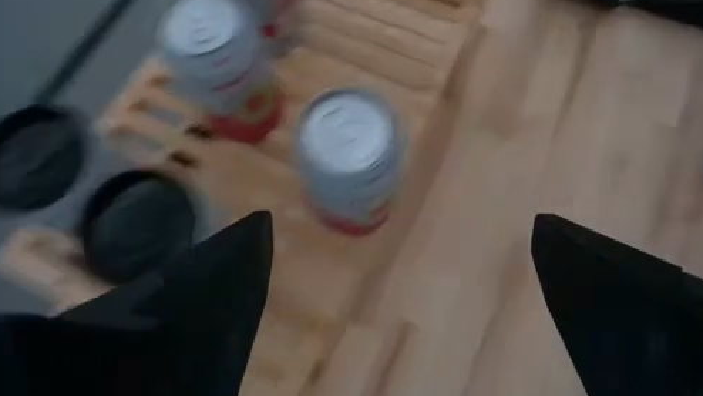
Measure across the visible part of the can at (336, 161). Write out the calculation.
Physical size ≈ 5.6 cm
Edges: (299, 161), (402, 161)
Size in the image = 402 - 299 = 103 px
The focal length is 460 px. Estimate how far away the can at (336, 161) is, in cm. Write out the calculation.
Distance from the camera = focal length · physical size / size in the image = 460 · 5.6 / 103 = 25.0 cm
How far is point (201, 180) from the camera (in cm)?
36.2
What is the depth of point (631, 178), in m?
0.543
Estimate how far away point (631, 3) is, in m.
0.633
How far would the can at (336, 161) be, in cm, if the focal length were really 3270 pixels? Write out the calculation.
Distance from the camera = focal length · physical size / size in the image = 3270 · 5.6 / 103 = 177.8 cm
